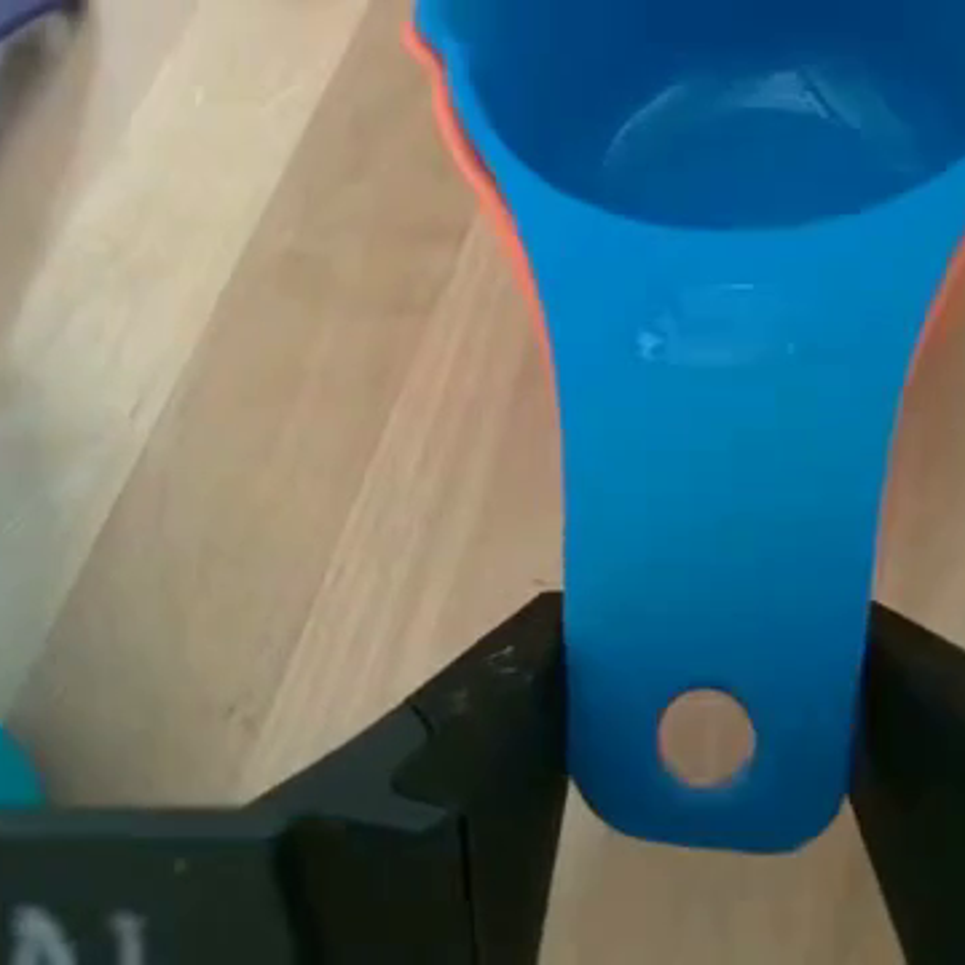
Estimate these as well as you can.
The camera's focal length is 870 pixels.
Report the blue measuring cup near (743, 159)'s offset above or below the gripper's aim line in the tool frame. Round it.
Move the gripper 6 cm up.
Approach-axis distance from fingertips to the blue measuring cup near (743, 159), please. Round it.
Around 7 cm to go.
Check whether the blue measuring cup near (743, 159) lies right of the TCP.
yes
